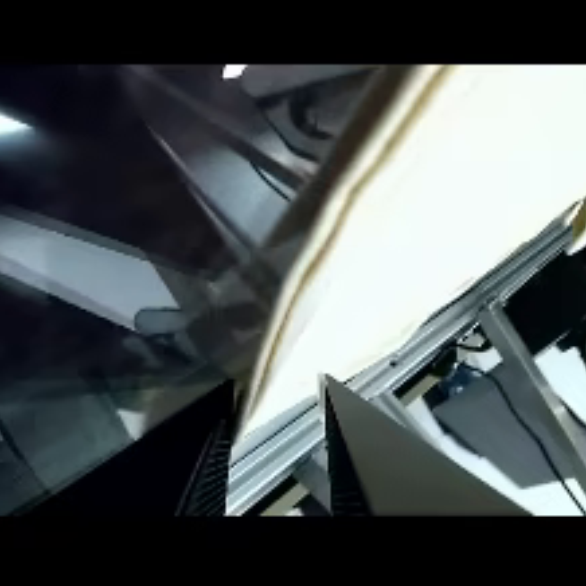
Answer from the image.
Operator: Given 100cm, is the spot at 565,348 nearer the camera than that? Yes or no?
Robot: yes
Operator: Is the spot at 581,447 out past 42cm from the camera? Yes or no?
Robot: yes
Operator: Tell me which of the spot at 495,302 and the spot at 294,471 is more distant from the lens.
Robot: the spot at 495,302
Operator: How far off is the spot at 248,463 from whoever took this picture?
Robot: 42.9cm
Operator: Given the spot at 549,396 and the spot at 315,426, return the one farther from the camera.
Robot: the spot at 549,396
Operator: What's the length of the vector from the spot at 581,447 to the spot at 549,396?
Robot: 5.0cm
